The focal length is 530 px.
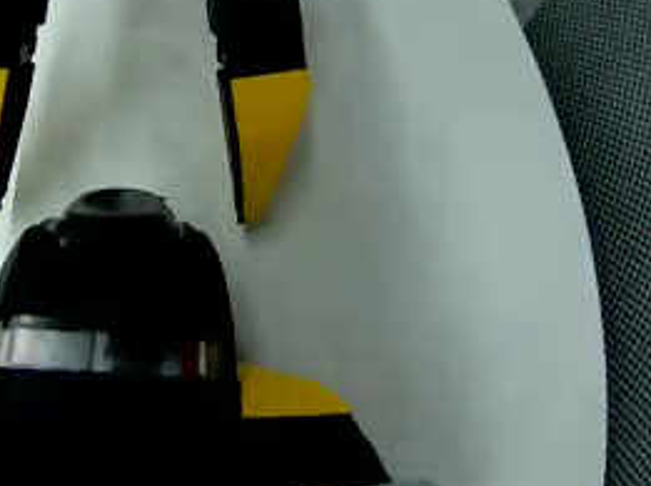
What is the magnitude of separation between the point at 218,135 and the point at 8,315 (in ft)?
0.41

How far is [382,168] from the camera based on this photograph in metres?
0.20

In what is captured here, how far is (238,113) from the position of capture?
0.13m

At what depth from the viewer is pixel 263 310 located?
0.17 metres

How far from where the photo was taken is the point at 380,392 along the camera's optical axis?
17.2 cm

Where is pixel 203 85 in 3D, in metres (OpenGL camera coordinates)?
(-0.045, 0.059, -0.187)

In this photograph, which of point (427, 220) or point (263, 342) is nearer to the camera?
point (263, 342)

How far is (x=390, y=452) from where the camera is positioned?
16.7 cm

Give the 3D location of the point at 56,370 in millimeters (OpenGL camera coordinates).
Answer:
(-37, -20, -67)

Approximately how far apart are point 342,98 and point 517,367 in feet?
0.42

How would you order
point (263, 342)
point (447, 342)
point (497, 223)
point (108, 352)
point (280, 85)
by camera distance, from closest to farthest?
point (108, 352) → point (280, 85) → point (263, 342) → point (447, 342) → point (497, 223)

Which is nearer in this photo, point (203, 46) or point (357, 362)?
point (357, 362)

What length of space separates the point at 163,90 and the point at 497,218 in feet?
0.47

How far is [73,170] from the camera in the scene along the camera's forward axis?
0.16 metres

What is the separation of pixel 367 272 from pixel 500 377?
0.07 m

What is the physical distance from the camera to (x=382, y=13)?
0.757ft

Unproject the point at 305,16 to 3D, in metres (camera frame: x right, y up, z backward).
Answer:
(-0.005, 0.097, -0.215)

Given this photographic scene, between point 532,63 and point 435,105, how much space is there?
0.266 feet

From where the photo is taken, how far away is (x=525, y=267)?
209 millimetres

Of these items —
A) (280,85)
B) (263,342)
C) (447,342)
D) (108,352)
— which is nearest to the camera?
(108,352)

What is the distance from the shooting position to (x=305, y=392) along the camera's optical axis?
0.10 metres

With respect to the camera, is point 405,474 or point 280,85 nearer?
point 280,85

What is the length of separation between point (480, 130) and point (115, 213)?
17.9 cm
